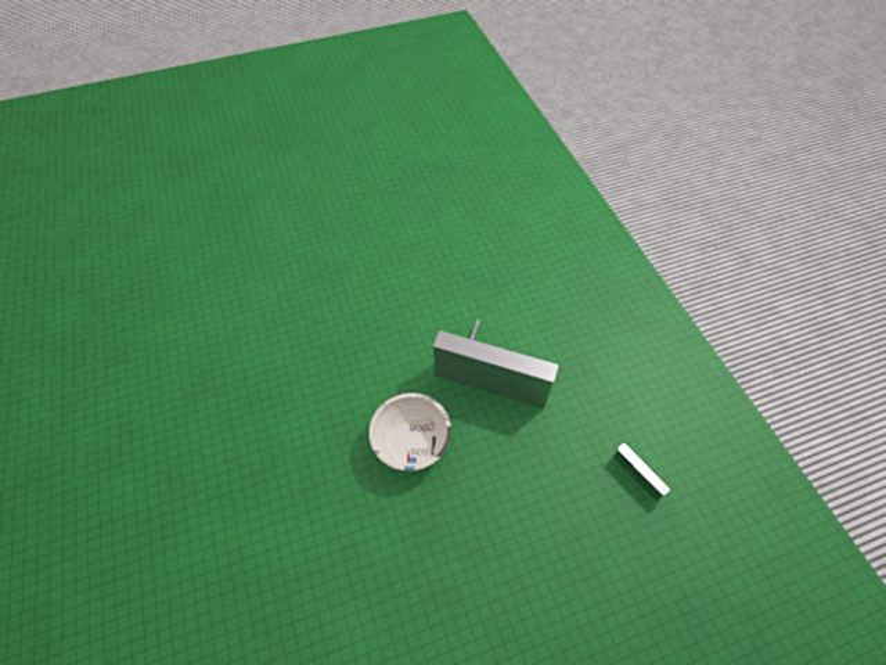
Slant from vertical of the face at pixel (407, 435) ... 90 deg
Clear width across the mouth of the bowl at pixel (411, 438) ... 8.3 centimetres
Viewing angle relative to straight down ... 33 deg
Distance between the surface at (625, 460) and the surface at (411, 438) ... 24.5 centimetres
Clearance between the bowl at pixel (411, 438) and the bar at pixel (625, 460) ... 18.9 centimetres
